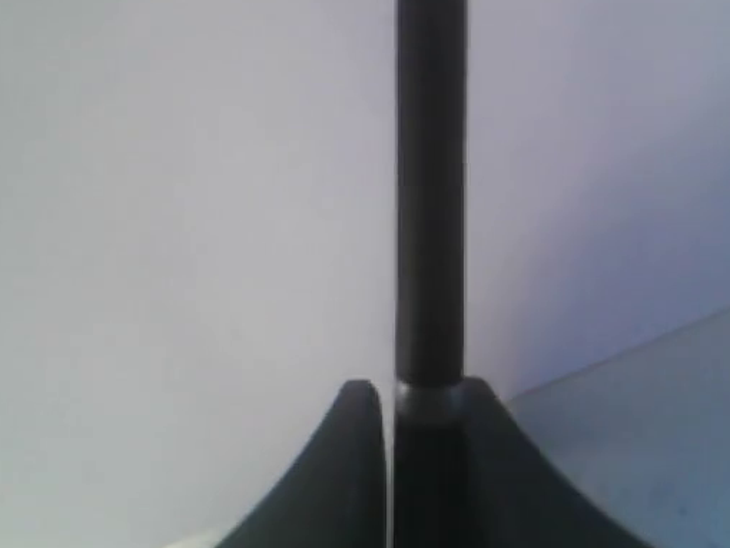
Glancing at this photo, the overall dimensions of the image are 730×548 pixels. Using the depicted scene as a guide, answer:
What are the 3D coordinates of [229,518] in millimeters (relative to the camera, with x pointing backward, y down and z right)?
(-175, 59, -32)

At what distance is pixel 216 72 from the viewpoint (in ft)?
0.489

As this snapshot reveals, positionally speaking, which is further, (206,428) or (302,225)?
(206,428)

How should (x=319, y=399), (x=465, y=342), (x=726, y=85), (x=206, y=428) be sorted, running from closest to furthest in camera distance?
(x=726, y=85), (x=465, y=342), (x=319, y=399), (x=206, y=428)

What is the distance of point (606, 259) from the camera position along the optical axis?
0.374ft

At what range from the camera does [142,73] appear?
16.1 centimetres

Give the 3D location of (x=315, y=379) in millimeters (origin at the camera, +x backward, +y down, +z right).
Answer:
(-152, 22, -10)

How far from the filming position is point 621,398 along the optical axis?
11.8 centimetres

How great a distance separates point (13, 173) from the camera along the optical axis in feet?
0.637

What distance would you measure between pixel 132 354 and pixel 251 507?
0.049 m

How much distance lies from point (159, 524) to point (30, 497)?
56 millimetres

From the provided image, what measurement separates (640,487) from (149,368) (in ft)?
0.385

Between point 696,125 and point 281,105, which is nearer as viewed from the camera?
point 696,125

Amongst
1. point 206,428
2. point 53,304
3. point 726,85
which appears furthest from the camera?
point 53,304

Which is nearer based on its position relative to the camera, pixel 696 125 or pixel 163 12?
pixel 696 125

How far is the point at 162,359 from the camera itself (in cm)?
17.7

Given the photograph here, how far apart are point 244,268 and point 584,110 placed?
0.264 feet

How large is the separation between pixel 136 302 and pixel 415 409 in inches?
4.32

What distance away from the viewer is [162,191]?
0.542 ft

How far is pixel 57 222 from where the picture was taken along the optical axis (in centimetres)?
18.8

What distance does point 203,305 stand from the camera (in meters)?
0.165

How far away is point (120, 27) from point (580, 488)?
0.448 feet

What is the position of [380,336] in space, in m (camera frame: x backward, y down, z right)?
(-0.141, 0.013, 0.003)
